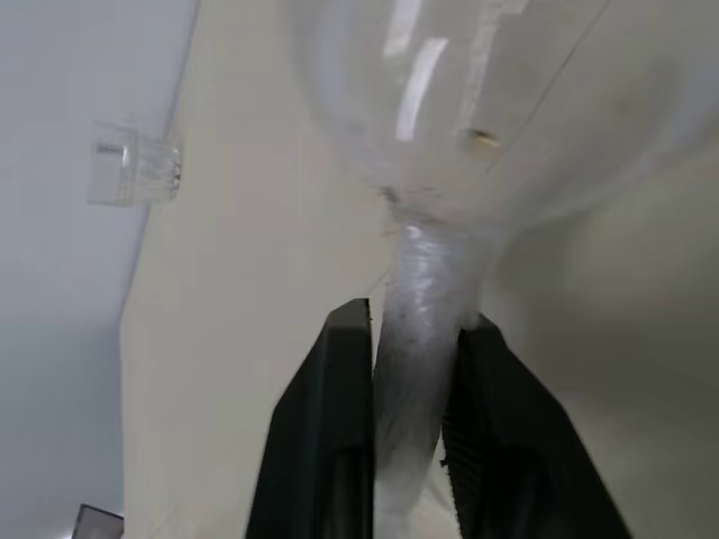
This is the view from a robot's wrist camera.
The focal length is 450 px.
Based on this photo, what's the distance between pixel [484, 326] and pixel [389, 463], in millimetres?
30

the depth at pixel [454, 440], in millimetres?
73

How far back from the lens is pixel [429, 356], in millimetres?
75

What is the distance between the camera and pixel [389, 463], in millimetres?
79

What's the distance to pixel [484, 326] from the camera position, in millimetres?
76

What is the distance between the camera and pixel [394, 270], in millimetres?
76

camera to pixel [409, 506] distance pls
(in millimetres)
86

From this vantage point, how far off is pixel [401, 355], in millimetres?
75

